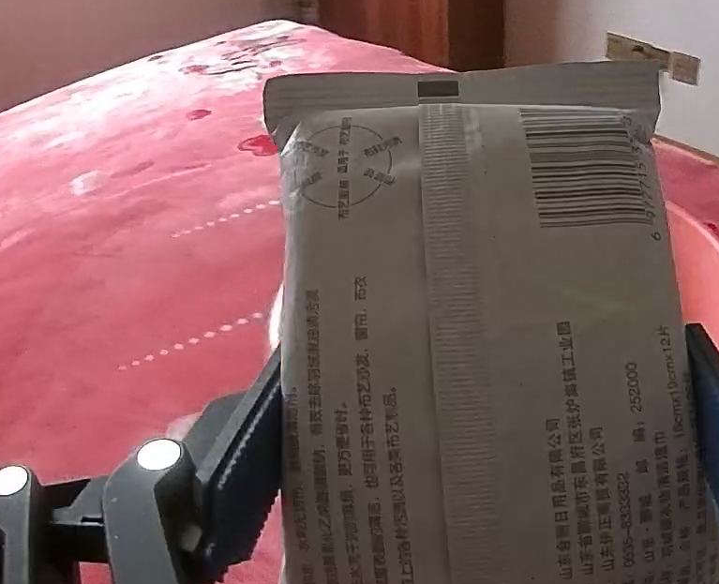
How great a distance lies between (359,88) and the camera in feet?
0.40

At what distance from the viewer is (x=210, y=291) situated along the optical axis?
64.6 cm

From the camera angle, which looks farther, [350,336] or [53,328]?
[53,328]

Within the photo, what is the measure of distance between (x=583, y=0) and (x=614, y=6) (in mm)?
127

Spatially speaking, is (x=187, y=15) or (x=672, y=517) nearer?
(x=672, y=517)

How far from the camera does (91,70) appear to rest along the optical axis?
219.7 centimetres

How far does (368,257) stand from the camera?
10.5cm

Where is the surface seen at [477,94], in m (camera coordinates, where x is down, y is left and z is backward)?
(-0.043, -0.025, -0.117)

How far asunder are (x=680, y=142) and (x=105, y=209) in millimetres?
1635

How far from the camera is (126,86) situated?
4.244ft

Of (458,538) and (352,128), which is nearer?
(458,538)

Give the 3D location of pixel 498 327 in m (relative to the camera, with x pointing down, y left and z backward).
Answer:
(0.006, -0.024, -0.098)

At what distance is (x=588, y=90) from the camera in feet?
0.38

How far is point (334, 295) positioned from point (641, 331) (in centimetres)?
5.6

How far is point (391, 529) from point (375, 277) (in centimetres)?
4.4

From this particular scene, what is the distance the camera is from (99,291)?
66.2 centimetres

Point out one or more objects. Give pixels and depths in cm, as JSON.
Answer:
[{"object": "grey packet", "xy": [475, 326], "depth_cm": 9.8}]

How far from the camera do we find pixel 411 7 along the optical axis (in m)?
1.92
